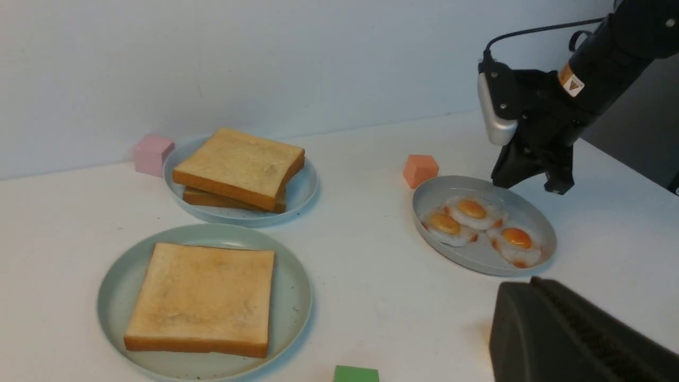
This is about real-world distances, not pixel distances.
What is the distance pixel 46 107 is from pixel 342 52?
0.384m

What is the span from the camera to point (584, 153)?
919 mm

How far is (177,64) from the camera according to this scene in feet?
1.915

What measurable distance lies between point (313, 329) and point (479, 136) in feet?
1.820

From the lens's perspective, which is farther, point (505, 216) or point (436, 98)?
point (436, 98)

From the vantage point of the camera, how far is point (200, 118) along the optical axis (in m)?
0.639

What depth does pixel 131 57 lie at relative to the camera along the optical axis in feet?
1.811

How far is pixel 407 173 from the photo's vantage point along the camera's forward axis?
70.2cm

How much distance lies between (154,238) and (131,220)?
0.210 ft

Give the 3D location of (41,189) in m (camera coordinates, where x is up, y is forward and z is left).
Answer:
(0.009, 0.554, 0.347)

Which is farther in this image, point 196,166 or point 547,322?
point 196,166

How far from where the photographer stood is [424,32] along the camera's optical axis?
75.8 cm

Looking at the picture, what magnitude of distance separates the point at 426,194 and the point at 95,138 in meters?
0.430

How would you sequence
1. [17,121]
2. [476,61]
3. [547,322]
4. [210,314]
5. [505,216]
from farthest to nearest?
[476,61]
[505,216]
[17,121]
[210,314]
[547,322]

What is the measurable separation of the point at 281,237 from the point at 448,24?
0.456 metres

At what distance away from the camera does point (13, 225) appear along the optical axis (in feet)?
1.633

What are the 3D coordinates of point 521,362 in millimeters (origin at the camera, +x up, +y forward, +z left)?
(-32, 93, -35)

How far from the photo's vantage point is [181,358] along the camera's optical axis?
39.9cm

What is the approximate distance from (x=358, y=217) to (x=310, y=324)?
0.198 meters

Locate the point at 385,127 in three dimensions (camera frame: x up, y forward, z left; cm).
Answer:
(12.4, 84.7, -7.5)

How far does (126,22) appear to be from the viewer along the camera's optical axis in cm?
52.7

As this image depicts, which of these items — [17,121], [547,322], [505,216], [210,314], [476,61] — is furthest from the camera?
[476,61]
